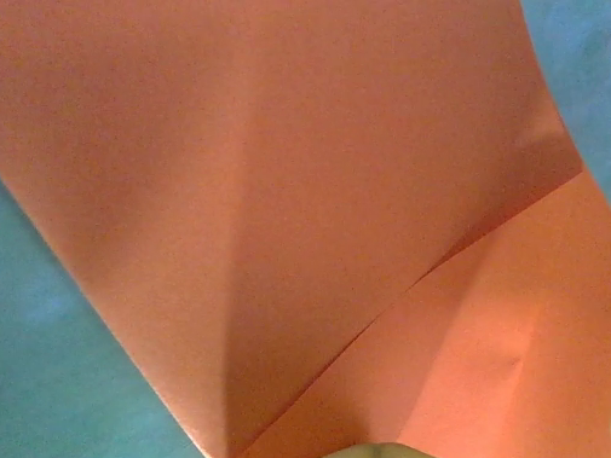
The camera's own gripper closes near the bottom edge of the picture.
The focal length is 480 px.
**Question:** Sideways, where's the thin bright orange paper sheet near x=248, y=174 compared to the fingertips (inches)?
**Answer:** It's 0.8 inches left.

